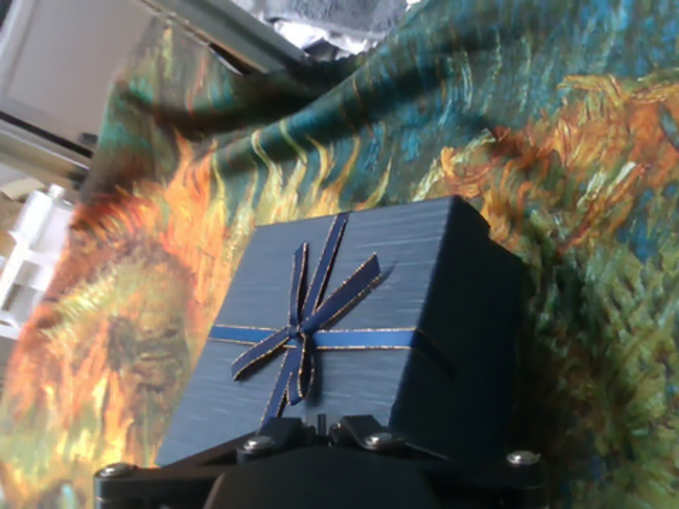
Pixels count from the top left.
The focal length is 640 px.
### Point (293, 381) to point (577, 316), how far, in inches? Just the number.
5.6

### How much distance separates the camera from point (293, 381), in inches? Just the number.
12.0

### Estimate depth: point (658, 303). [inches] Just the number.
11.5

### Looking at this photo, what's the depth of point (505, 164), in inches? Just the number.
14.3

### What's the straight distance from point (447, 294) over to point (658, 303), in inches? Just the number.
3.7

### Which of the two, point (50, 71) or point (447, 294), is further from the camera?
point (50, 71)

